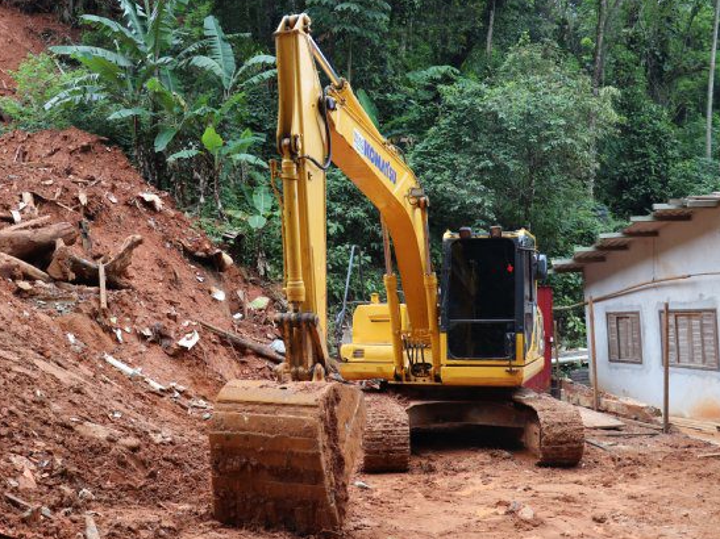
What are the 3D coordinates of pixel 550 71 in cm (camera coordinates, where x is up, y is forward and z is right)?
(523, 2021, 503)

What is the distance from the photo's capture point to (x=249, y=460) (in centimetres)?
434

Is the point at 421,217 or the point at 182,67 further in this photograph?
the point at 182,67

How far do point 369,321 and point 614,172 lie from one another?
64.3ft

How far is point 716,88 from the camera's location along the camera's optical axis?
33.2m

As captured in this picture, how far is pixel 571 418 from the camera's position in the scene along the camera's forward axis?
299 inches

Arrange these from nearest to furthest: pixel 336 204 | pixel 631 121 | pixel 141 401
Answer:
pixel 141 401
pixel 336 204
pixel 631 121

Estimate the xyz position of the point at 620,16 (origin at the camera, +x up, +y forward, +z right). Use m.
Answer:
(9.16, 27.79, 9.41)

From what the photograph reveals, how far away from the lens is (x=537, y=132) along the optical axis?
60.2 ft

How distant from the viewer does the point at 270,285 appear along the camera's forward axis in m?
13.3

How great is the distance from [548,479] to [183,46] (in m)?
12.4

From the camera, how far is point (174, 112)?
1295 cm

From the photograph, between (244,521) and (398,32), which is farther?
(398,32)

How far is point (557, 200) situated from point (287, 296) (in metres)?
15.9

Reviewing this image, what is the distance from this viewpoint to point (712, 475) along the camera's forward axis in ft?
24.7

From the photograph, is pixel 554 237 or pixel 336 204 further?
pixel 554 237

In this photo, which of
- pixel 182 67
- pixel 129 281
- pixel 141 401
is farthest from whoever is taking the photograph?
pixel 182 67

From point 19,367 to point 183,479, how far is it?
63.5 inches

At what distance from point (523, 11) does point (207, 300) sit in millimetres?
18631

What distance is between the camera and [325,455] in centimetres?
428

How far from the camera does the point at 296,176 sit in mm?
4785

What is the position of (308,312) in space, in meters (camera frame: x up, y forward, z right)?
(-0.26, 4.63, -0.31)

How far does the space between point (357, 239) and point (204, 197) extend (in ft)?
16.0
